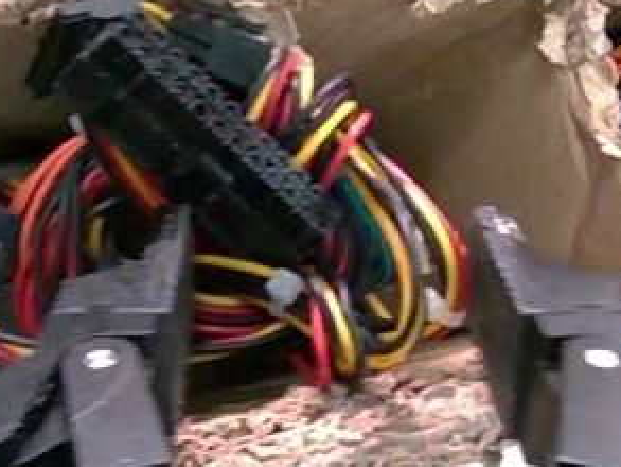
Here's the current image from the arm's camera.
Input: Quick one: depth of the surface at 528,310 in mm?
Output: 114
Input: The surface at 374,45 is how far from the camera in mm?
Output: 224
Input: Which is closest to the camera between the surface at 30,465 and the long black connector at pixel 196,139?
Output: surface at 30,465
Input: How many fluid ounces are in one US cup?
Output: 8 fluid ounces
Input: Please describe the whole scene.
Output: A bundle of colourful wires with a black plastic connector lies in what looks like a torn cardboard box. Two dark gripper jaws reach in from the left and right sides. The brown cardboard has ragged, torn edges.
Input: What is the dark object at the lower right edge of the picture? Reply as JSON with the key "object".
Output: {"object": "gripper jaw"}
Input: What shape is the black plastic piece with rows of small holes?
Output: It is a long, straight, roughly rectangular bar.
